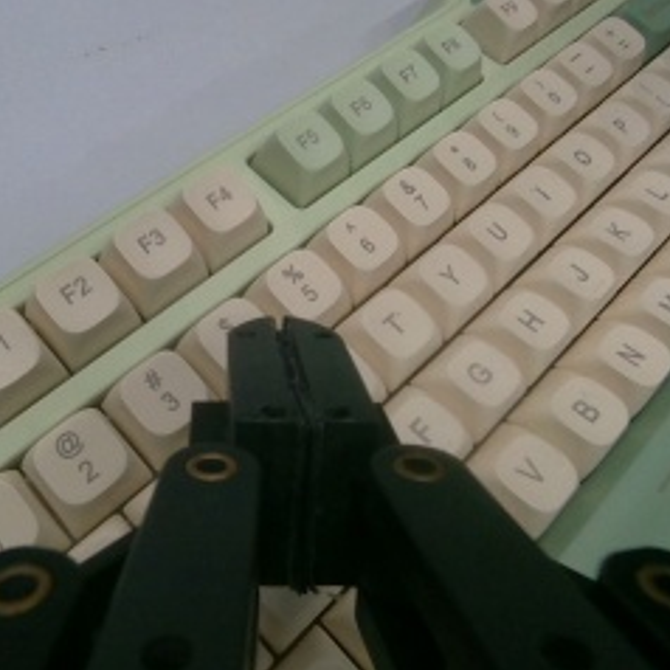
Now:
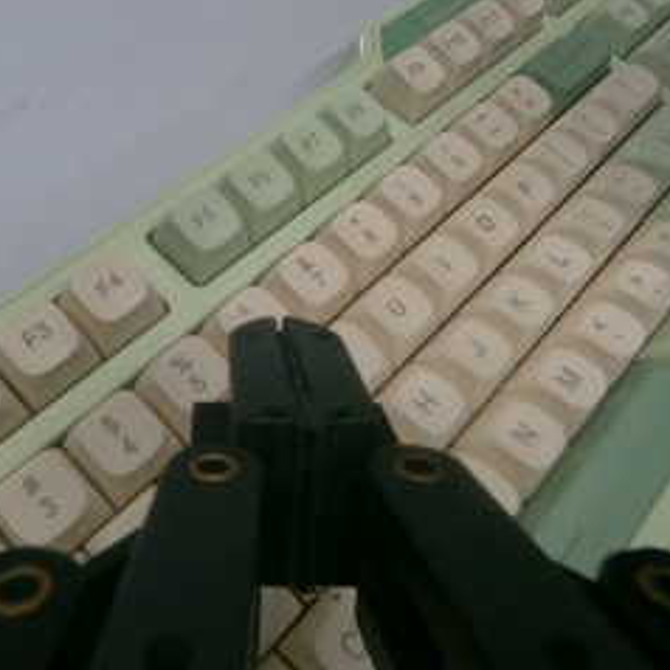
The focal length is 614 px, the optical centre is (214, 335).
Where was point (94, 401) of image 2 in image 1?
[205, 309]
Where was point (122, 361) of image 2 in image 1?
[228, 275]
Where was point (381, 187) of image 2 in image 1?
[479, 118]
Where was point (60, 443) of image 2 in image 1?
[172, 348]
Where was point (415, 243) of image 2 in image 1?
[511, 175]
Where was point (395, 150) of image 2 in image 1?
[487, 87]
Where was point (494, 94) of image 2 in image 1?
[587, 34]
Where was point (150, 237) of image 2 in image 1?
[251, 161]
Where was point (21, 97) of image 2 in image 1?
[100, 39]
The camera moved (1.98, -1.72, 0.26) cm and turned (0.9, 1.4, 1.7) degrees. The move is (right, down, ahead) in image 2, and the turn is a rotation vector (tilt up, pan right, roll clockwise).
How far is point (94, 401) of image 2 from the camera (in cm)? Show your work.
In image 1: (205, 309)
Lens distortion: small
With the camera's turn undone = (205, 309) rotated by (-0.9, -1.4, -1.7) degrees = (189, 319)
Shift in x = 189 - 94 = 95 px
Pixels from centre = 189 - 214 = -25 px
Depth = (focal length * move right - pixels from centre * move ahead) / shift = (614 * 1.98 - (-25) * 0.26) / 95 = (1215.72 - (-6.5)) / 95 = 1222.22 / 95 = 12.9 cm
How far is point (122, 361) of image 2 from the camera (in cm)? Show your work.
In image 1: (228, 275)
Lens distortion: small
With the camera's turn undone = (228, 275) rotated by (-0.9, -1.4, -1.7) degrees = (211, 285)
Shift in x = 211 - 122 = 89 px
Pixels from centre = 211 - 214 = -3 px
Depth = (focal length * move right - pixels from centre * move ahead) / shift = (614 * 1.98 - (-3) * 0.26) / 89 = (1215.72 - (-0.78)) / 89 = 1216.5 / 89 = 13.7 cm
